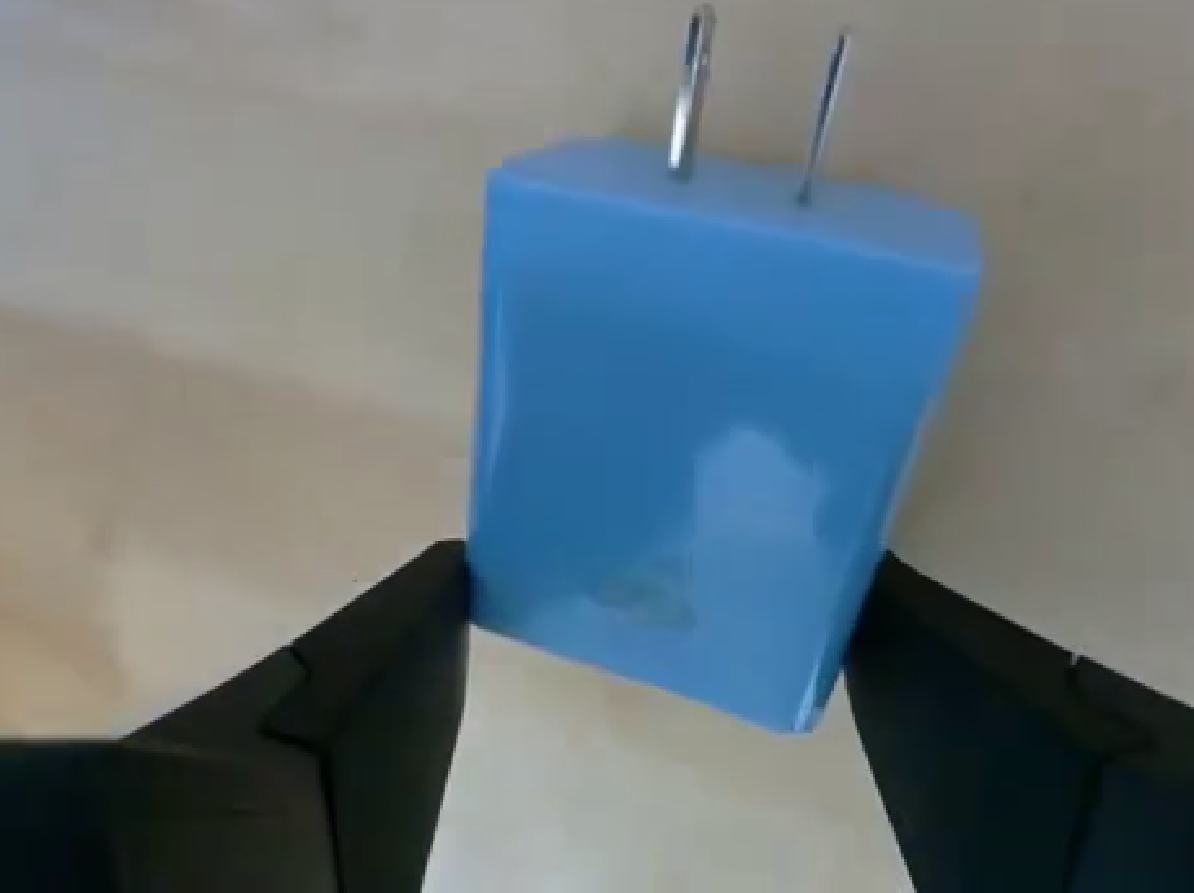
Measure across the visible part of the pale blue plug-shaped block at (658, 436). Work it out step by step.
True size: about 5.9 cm
Edge pixels: (574, 662), (759, 170)
Apparent size = sqrt((759 - 574)^2 + (662 - 170)^2) = 526 px
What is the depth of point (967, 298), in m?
0.071
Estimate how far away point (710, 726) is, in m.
0.128
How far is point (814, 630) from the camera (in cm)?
8.8
